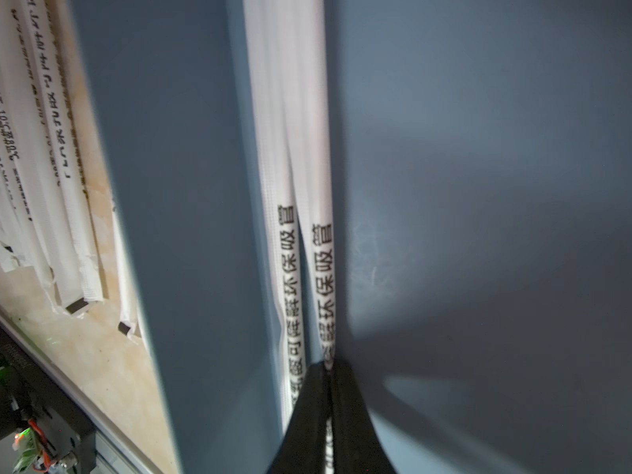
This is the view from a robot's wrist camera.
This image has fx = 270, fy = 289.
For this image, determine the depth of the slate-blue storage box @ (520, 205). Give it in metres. About 0.059 m
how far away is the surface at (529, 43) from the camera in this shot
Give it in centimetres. About 5.2 cm
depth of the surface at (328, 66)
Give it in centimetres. About 6.7 cm
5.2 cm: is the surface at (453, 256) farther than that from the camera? Yes
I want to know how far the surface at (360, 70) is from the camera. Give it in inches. About 2.5 in
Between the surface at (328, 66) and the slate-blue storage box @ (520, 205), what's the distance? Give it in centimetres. About 5.5 cm
